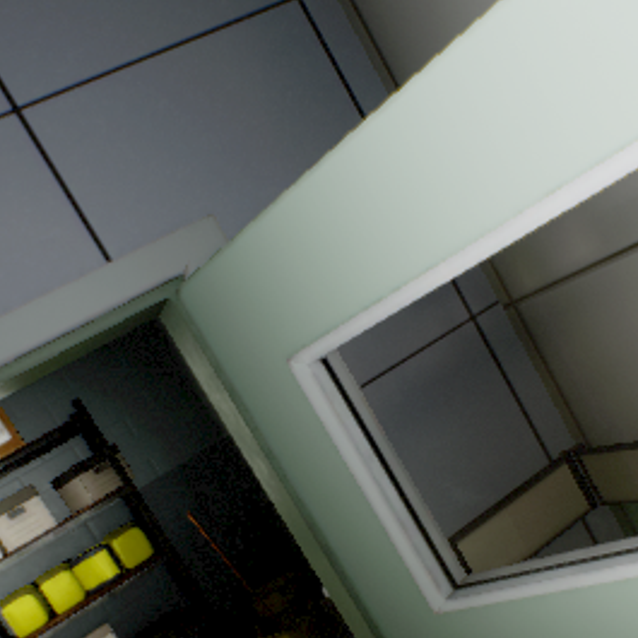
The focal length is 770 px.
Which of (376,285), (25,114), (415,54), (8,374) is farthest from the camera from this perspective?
(415,54)

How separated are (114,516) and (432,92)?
4.63 meters

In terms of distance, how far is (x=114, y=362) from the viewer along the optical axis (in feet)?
18.3

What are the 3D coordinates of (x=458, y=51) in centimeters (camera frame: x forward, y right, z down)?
(130, 22, -39)

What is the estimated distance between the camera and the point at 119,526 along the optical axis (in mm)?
5294

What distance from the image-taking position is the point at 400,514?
1670mm

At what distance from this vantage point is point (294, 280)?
1643mm

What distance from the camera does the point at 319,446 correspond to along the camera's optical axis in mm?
1751

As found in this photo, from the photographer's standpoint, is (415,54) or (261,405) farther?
(415,54)

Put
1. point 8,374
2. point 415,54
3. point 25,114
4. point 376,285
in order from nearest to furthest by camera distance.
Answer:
point 376,285 < point 8,374 < point 25,114 < point 415,54

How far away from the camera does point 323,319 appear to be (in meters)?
1.63

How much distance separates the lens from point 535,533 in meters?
2.08

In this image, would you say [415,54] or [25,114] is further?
[415,54]

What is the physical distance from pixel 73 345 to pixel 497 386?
116 centimetres

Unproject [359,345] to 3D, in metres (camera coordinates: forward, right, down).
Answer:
(2.11, 0.11, 0.09)

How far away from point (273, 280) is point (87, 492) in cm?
360

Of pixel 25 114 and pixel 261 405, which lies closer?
pixel 261 405

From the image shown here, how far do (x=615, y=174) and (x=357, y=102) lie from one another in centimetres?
119

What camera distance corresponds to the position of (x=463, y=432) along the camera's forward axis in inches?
84.4

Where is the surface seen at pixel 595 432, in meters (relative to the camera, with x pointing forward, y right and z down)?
(2.15, 0.79, 0.33)

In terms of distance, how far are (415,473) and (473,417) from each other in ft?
0.80

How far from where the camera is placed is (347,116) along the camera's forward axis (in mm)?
2258

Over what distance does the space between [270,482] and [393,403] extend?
15.7 inches
